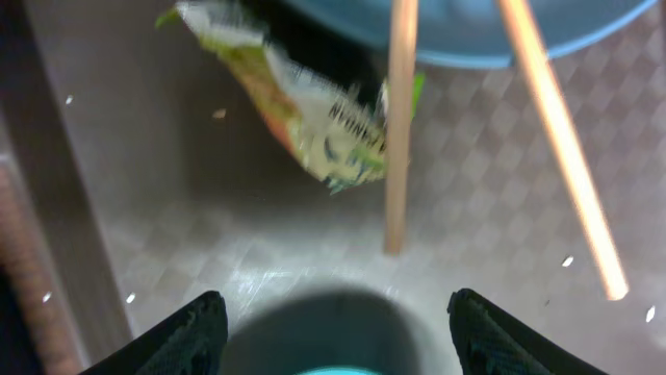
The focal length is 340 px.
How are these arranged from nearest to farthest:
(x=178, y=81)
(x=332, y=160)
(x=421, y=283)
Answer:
(x=332, y=160)
(x=178, y=81)
(x=421, y=283)

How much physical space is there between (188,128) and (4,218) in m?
0.075

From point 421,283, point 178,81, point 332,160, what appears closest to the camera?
point 332,160

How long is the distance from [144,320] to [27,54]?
10.9cm

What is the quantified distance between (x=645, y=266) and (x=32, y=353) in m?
0.286

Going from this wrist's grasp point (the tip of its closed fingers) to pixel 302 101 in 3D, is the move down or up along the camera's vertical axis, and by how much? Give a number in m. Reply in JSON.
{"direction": "up", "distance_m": 0.058}

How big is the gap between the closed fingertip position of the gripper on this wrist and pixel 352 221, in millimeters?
57

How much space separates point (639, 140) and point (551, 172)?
2.02 inches

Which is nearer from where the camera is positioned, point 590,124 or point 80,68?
point 80,68

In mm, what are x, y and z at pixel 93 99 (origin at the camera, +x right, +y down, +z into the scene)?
(-92, -34, 127)

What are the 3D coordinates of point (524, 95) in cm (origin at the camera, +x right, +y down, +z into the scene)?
(8.7, -4.3, 15.5)

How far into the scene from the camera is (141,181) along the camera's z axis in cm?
13.3

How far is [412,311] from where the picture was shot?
15.8 cm

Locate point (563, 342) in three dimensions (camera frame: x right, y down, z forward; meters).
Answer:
(0.118, 0.080, 0.174)

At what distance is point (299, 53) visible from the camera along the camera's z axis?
136 millimetres

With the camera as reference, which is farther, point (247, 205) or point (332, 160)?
point (247, 205)

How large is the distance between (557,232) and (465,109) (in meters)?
0.078

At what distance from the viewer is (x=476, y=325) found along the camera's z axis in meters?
0.080

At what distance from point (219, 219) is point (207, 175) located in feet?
0.061

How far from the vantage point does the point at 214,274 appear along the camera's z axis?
14.1 cm

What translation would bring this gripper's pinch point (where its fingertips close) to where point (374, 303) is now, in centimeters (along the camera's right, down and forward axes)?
(1.8, 1.9, 5.9)

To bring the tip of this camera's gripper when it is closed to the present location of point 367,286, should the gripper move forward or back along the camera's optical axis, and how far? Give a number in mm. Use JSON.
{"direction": "forward", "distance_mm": 58}

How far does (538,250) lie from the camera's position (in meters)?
0.165

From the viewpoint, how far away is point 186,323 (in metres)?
0.073

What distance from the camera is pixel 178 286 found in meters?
0.139

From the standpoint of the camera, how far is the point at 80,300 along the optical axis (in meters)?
0.132

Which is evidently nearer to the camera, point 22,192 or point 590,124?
point 22,192
